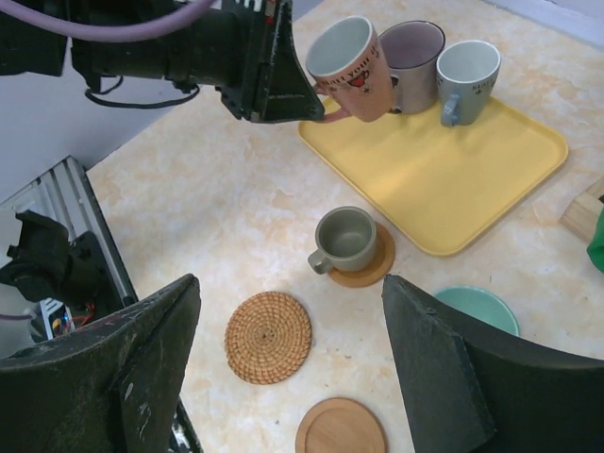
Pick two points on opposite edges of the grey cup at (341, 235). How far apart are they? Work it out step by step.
Actual size ≈ 7.1 cm
Opposite edges: (339, 208), (344, 271)
Size in pixels = √((344 - 339)² + (271 - 208)²) = 63 px
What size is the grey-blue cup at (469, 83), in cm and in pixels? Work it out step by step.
Actual size ≈ 9.9 cm
Opposite edges: (469, 41), (469, 124)
Size in pixels = 124 - 41 = 83 px
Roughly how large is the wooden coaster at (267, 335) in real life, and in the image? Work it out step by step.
Actual size ≈ 10.5 cm
Opposite edges: (268, 292), (268, 383)
Size in pixels = 383 - 292 = 91 px
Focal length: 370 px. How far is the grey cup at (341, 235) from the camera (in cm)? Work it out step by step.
Distance from the camera = focal length × actual size / size in pixels = 370 × 7.1 / 63 = 41.7 cm
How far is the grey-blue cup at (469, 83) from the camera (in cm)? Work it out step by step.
Distance from the camera = focal length × actual size / size in pixels = 370 × 9.9 / 83 = 44.1 cm
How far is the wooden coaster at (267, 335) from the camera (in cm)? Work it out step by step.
Distance from the camera = focal length × actual size / size in pixels = 370 × 10.5 / 91 = 42.7 cm
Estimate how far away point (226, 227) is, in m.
0.526
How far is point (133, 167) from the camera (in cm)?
64.2
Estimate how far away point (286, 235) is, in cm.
49.3
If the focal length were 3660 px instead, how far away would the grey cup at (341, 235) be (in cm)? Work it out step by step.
Distance from the camera = focal length × actual size / size in pixels = 3660 × 7.1 / 63 = 412.5 cm
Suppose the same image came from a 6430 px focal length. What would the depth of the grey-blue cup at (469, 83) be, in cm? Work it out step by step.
Distance from the camera = focal length × actual size / size in pixels = 6430 × 9.9 / 83 = 767.0 cm
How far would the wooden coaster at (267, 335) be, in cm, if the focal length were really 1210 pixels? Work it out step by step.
Distance from the camera = focal length × actual size / size in pixels = 1210 × 10.5 / 91 = 139.6 cm
